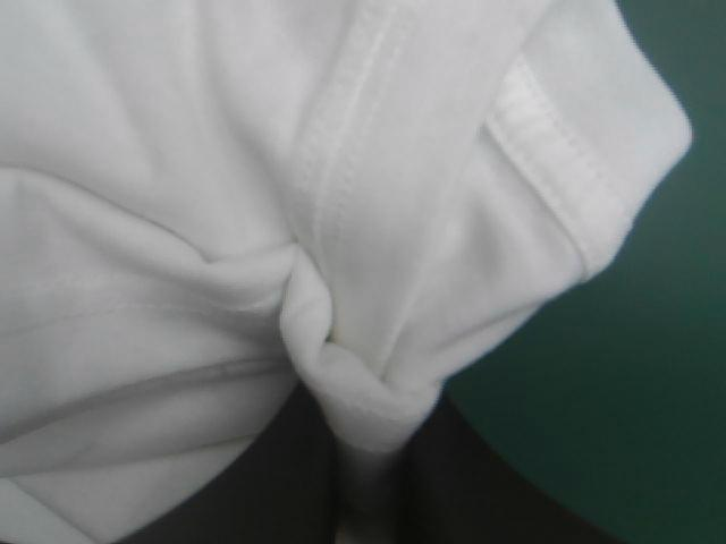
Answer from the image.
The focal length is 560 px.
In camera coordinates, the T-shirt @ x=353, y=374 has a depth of 9.0 cm.
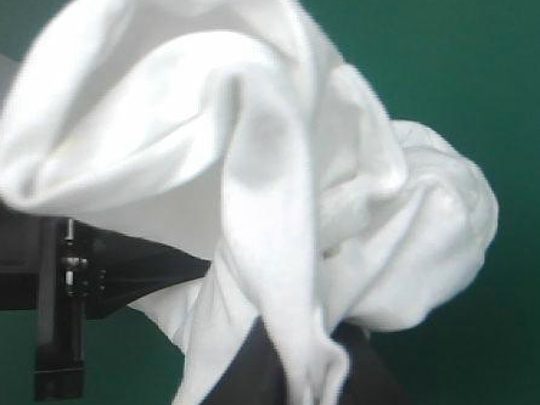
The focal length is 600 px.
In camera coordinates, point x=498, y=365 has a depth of 22.6 cm.
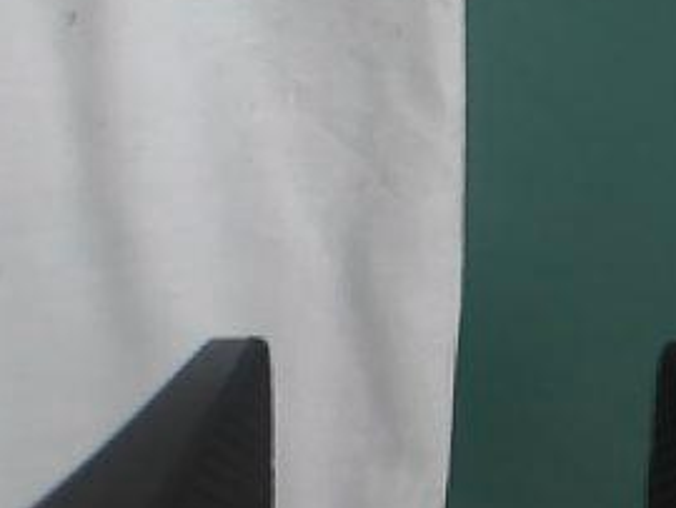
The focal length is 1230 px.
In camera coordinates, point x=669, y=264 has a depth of 24.9 cm.
